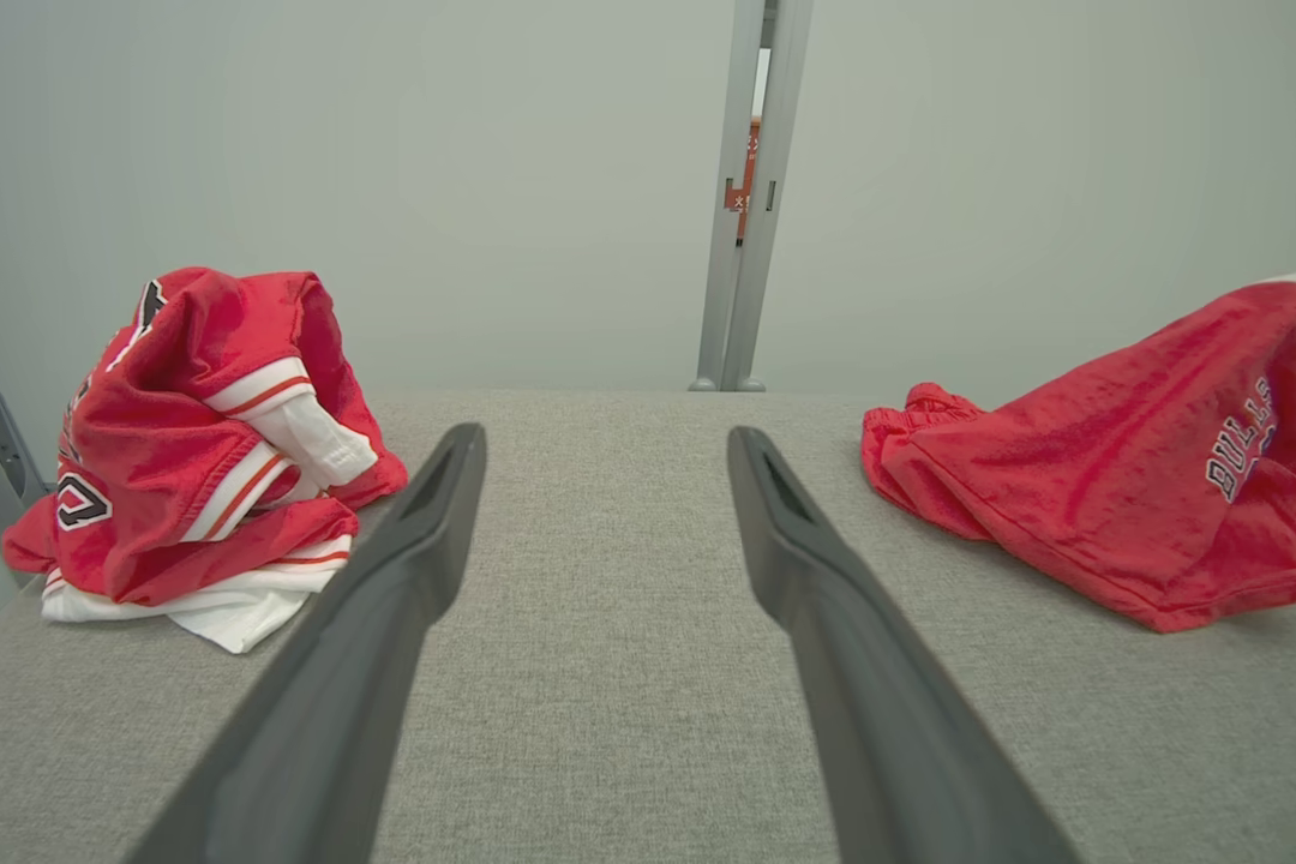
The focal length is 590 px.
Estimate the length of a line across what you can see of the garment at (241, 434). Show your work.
Actual span ≈ 18.8 cm
Edge pixels: (119, 618), (330, 302)
Span in the image = √((330 − 119)² + (618 − 302)²) = 380 px
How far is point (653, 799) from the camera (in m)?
0.200
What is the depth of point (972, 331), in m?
0.794
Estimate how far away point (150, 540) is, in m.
0.237
